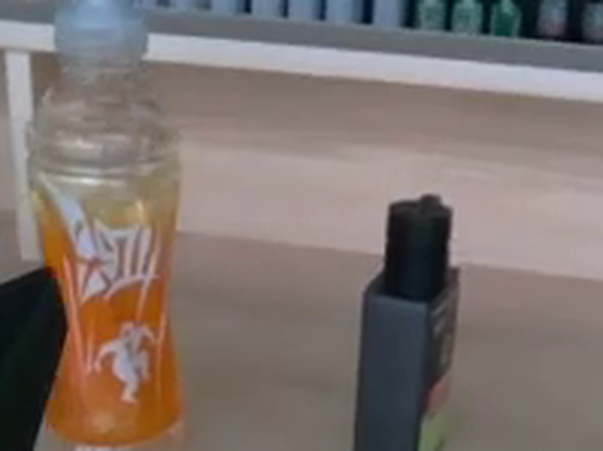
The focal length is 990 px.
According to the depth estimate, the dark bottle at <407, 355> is 0.467 metres from the camera.
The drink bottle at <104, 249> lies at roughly 0.450 metres from the camera.
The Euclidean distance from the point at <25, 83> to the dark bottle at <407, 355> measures 0.401 metres.
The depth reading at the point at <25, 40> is 0.700 metres.
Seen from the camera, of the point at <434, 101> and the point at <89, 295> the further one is the point at <434, 101>.
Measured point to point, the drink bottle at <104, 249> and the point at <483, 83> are 0.292 metres apart.
